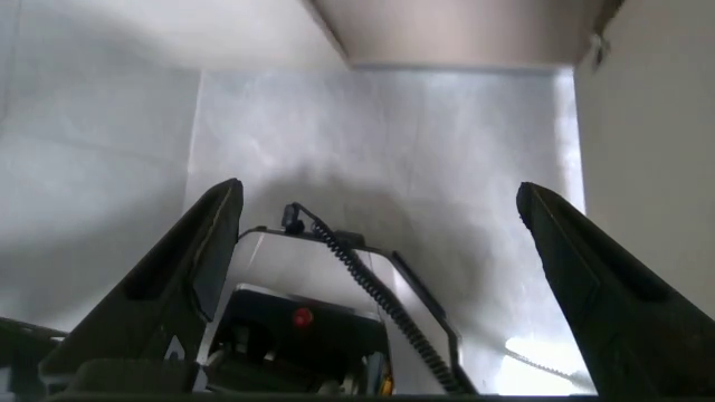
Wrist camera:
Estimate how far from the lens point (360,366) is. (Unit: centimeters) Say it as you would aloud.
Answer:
Fifty-two centimetres
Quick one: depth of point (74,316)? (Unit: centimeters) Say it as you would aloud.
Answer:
Sixty-nine centimetres
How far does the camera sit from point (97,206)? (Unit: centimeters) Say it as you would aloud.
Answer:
Seventy-one centimetres
